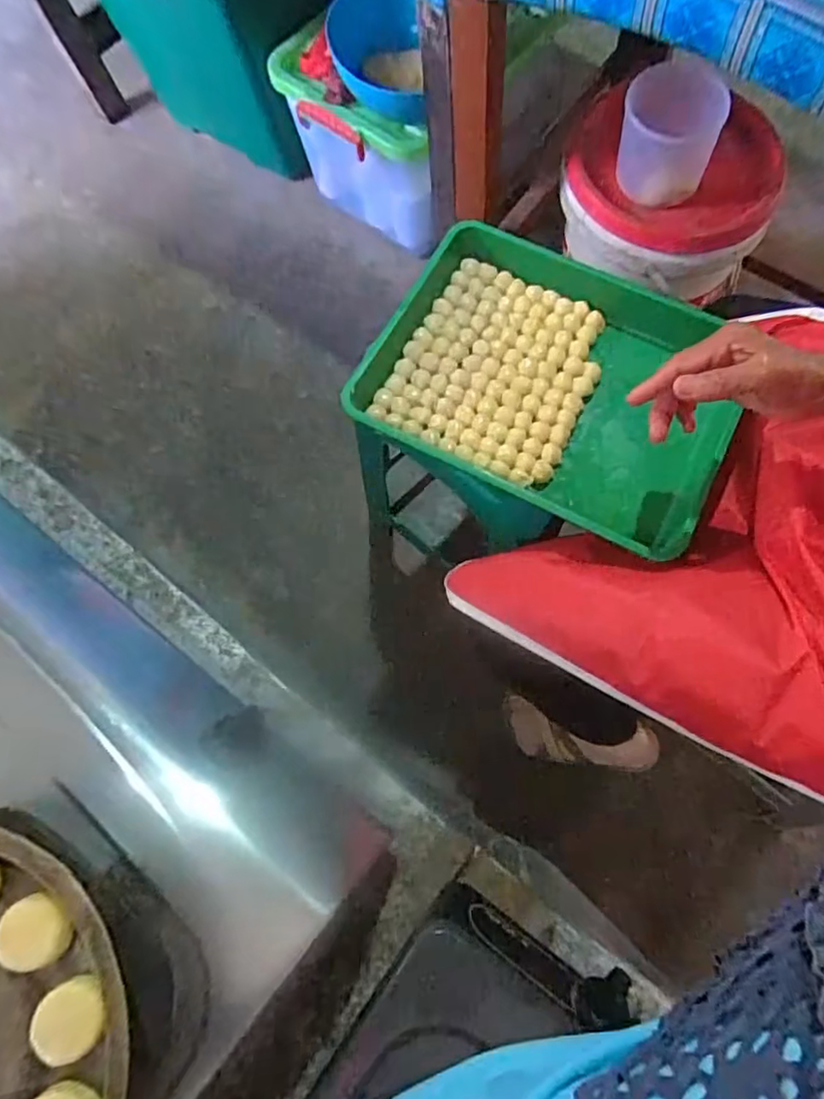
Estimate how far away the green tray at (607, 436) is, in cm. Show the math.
Endpoints: (342, 409), (736, 409)
Real size: about 40.4 cm
Size in pixels = 736 - 342 = 394 px
Focal length: about 610 px
Distance = focal length * real size / size in pixels = 610 * 40.4 / 394 = 62.5 cm
